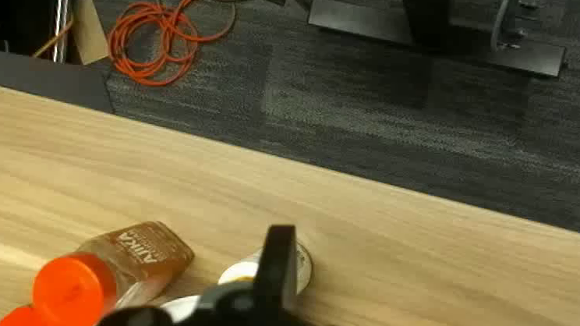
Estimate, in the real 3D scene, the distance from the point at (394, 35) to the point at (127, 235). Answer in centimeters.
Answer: 106
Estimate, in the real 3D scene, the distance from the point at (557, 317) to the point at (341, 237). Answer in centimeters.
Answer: 15
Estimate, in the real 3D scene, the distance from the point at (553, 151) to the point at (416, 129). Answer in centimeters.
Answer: 33
